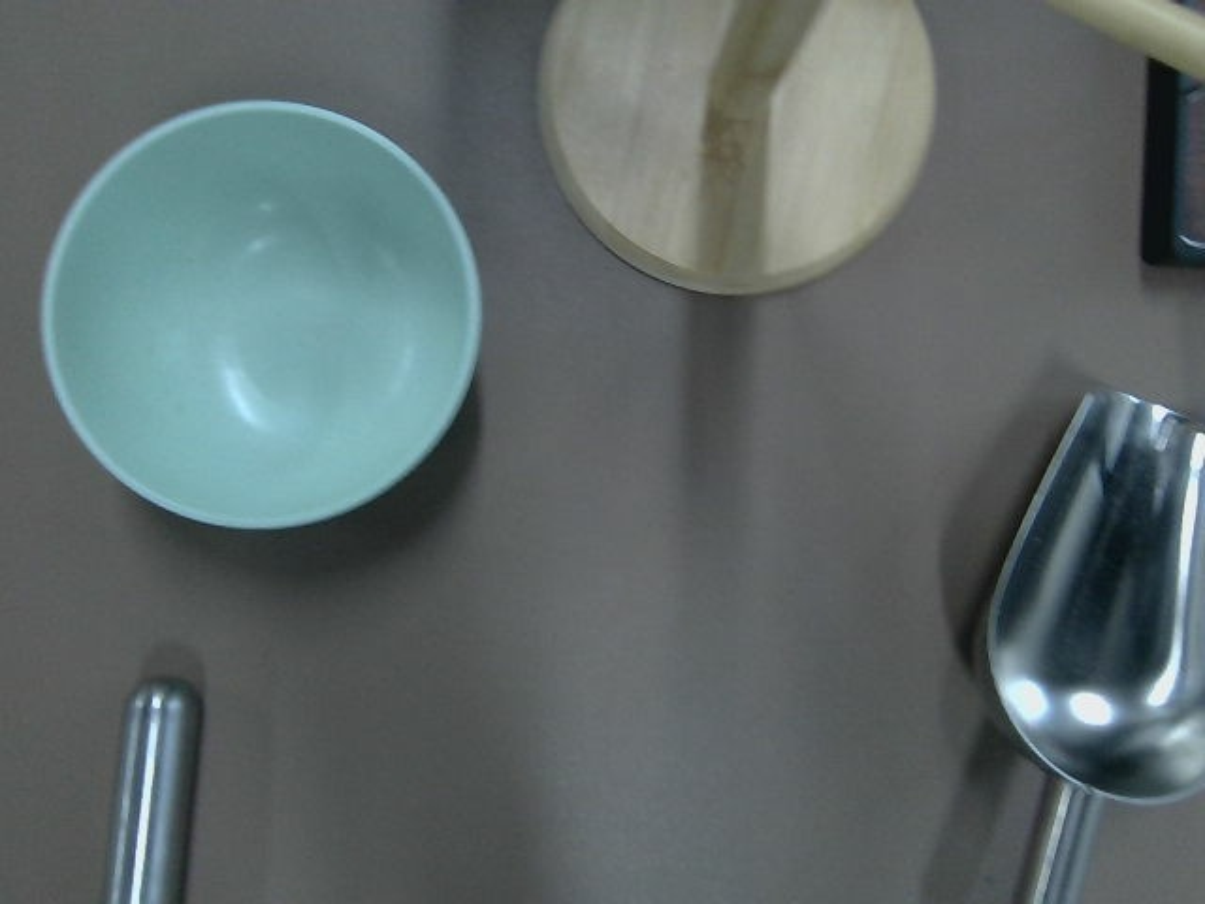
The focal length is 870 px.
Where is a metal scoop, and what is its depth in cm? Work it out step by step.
Location: (1098, 603)
Edge pixels: (1094, 394), (1094, 823)
Size in the image = 823 − 394 = 429 px
Actual size ≈ 15.0 cm
Depth = focal length × actual size / size in the image = 870 × 15.0 / 429 = 30.4 cm
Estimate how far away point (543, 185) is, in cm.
33.3
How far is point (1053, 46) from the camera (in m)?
0.34
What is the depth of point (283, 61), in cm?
33.0
